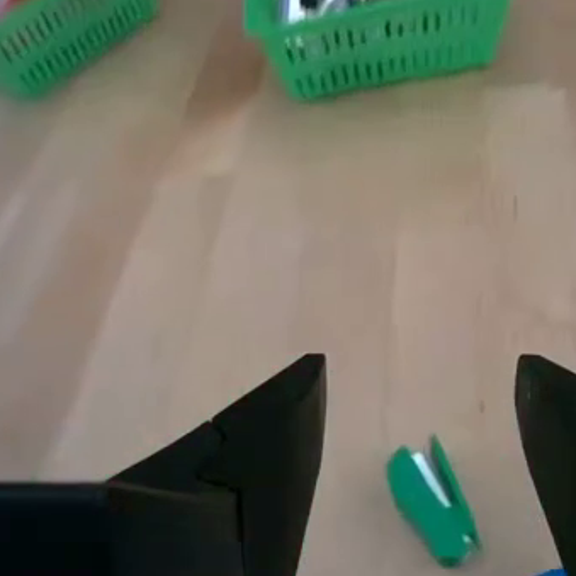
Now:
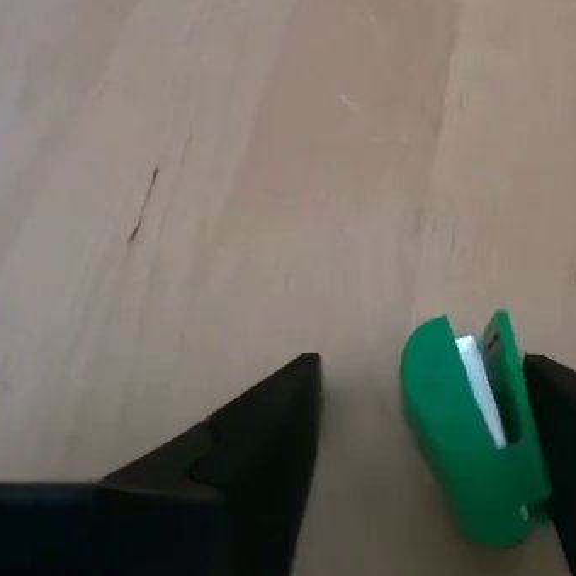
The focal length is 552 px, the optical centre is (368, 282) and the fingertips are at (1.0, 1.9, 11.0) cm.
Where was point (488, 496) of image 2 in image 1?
[444, 533]
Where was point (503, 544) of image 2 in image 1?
[453, 556]
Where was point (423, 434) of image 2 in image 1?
[406, 511]
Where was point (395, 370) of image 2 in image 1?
[384, 483]
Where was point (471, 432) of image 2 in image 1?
[429, 502]
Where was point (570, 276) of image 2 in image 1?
[475, 407]
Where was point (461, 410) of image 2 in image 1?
[421, 491]
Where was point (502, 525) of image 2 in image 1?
[454, 547]
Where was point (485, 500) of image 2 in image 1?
[442, 535]
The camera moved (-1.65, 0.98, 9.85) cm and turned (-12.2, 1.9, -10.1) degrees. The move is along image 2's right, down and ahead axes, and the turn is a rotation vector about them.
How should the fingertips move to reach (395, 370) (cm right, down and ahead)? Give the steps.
In image 1: (384, 483)
Lens distortion: small
Corrected for the turn = (384, 483) rotated by (12.2, -1.9, 10.1) degrees = (342, 356)
Parallax in x = 342 - 395 = -53 px
Pixels from centre = 342 - 368 = -26 px
Depth = (focal length * move right - pixels from centre * move ahead) / parallax = (552 * (-1.65) - (-26) * 9.85) / (-53) = (-910.8 - (-256.1)) / (-53) = -654.7 / (-53) = 12.4 cm
Right of the camera = (x - centre x) * depth / focal length = (395 - 368) * 12.4 / 552 = 0.6 cm
Down from the camera = (y - centre y) * depth / focal length = (370 - 282) * 12.4 / 552 = 2.0 cm
Offset = (right, down, depth) - fingertips = (0.6, 2.0, 12.4) - (1.0, 1.9, 11.0) = (-0.4, 0.1, 1.4) cm
Is that point where the fingertips would close? maybe
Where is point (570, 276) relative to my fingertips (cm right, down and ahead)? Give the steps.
In image 1: (475, 407)
Lens distortion: small
Corrected for the turn = (475, 407) rotated by (12.2, -1.9, 10.1) degrees = (441, 302)
Parallax in x = 441 - 570 = -129 px
Pixels from centre = 441 - 368 = 73 px
Depth = (focal length * move right - pixels from centre * move ahead) / parallax = (552 * (-1.65) - 73 * 9.85) / (-129) = (-910.8 - 719.05) / (-129) = -1629.85 / (-129) = 12.6 cm
Right of the camera = (x - centre x) * depth / focal length = (570 - 368) * 12.6 / 552 = 4.6 cm
Down from the camera = (y - centre y) * depth / focal length = (276 - 282) * 12.6 / 552 = -0.1 cm
Offset = (right, down, depth) - fingertips = (4.6, -0.1, 12.6) - (1.0, 1.9, 11.0) = (3.6, -2.0, 1.6) cm
Is that point where the fingertips would close? no
